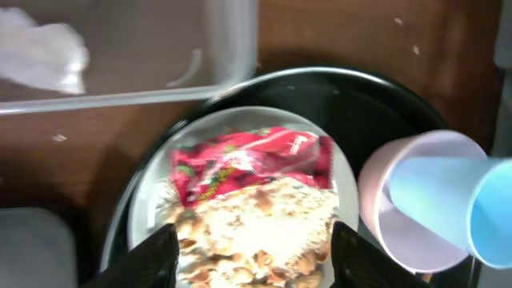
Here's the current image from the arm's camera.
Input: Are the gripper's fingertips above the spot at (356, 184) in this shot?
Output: No.
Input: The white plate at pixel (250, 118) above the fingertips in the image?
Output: Yes.
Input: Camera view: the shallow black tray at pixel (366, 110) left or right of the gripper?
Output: Right.
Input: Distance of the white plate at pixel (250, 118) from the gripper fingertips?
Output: About 12.4 centimeters.
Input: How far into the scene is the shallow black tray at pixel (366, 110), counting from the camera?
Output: About 24.7 centimeters.
